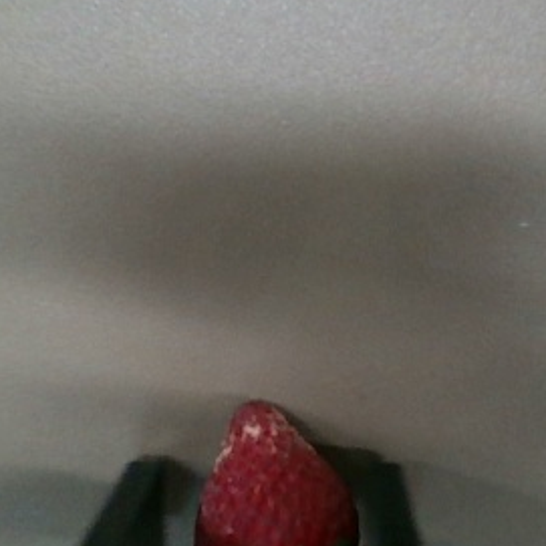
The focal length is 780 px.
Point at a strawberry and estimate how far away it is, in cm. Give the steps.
Pixel: (275, 544)
Opposite edges: (197, 529), (347, 490)
Apparent size = sqrt((347 - 197)**2 + (529 - 490)**2) = 155 px
True size ~ 2.7 cm
Distance = focal length * true size / apparent size = 780 * 2.7 / 155 = 13.6 cm
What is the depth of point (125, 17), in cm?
13.5
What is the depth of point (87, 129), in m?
0.139
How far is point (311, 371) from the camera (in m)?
0.149
